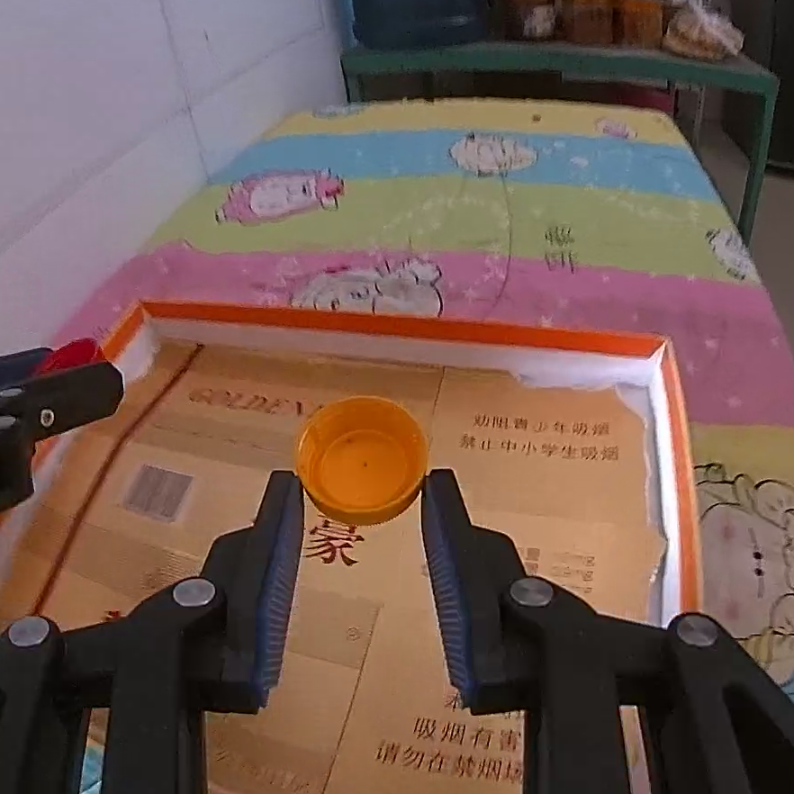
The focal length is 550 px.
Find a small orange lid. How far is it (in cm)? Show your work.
Location: (358, 452)
Opposite edges: (295, 460), (427, 460)
Apparent size = 427 - 295 = 132 px
True size ≈ 3.0 cm
Depth = focal length · true size / apparent size = 550 · 3.0 / 132 = 12.5 cm
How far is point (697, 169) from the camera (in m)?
0.449
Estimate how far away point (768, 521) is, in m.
0.189
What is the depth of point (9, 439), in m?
0.105
